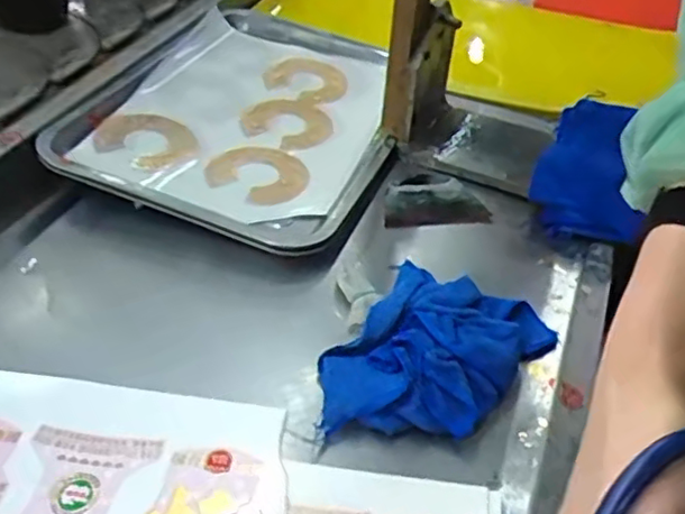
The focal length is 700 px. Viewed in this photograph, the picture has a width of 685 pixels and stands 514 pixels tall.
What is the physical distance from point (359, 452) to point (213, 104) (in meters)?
0.405

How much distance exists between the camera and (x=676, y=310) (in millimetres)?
290

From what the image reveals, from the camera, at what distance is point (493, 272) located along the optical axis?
0.545 m

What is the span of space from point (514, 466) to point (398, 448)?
0.068m

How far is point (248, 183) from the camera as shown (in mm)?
583

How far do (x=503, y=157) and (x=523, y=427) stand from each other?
0.971 ft

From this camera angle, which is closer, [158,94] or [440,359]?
[440,359]

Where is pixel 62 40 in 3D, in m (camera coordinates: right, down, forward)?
(-0.277, -0.214, 0.695)

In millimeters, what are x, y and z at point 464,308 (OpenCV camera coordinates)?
(83, 35, 477)

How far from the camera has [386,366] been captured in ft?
1.431

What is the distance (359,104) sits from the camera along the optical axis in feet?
2.346

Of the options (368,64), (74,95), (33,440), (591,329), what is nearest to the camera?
(33,440)

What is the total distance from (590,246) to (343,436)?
0.896 feet

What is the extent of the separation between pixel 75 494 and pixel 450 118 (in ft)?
1.520

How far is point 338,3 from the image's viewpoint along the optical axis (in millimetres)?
962

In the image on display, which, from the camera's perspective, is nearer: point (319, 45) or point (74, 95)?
point (74, 95)

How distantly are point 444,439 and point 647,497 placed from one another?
190 mm

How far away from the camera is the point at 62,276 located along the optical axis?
511 mm

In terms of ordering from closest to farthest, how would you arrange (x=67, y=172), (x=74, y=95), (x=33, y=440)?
(x=33, y=440) → (x=67, y=172) → (x=74, y=95)

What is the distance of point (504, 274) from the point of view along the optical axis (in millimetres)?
545

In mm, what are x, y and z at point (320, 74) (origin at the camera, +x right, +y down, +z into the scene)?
(-23, -194, 746)

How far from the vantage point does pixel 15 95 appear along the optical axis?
0.616 meters

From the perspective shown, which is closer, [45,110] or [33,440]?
[33,440]
